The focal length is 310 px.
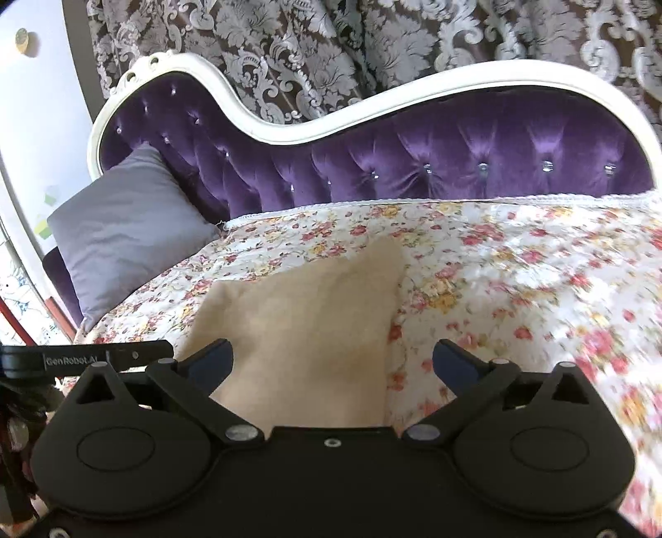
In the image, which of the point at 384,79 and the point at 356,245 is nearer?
the point at 356,245

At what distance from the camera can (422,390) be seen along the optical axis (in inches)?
8.15

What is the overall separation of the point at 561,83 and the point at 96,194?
890 mm

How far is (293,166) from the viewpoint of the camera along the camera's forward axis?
59.0cm

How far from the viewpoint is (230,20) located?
44.1 centimetres

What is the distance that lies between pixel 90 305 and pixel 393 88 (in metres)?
0.689

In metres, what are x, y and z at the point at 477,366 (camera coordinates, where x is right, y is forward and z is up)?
(0.046, 0.090, -0.030)

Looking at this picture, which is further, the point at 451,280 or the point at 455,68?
the point at 455,68

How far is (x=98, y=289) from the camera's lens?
48.3cm

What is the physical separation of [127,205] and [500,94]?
0.706 m

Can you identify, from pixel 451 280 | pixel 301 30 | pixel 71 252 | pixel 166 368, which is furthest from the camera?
pixel 71 252

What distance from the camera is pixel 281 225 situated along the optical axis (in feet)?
1.809

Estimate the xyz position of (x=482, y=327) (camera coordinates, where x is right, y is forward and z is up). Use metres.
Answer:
(0.120, 0.231, -0.042)

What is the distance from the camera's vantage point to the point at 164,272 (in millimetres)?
563

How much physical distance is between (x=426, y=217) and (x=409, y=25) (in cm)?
30.1

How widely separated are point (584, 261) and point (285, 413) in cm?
31.4

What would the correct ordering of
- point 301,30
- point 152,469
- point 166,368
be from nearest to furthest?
point 152,469
point 166,368
point 301,30

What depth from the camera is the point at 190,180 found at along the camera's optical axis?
673mm

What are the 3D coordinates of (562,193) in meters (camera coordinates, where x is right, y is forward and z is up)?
(0.325, 0.347, 0.117)

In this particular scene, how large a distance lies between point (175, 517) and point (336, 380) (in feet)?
0.567

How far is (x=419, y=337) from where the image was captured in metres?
0.248

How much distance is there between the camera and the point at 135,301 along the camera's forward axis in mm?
498

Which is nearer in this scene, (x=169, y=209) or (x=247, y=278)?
(x=247, y=278)
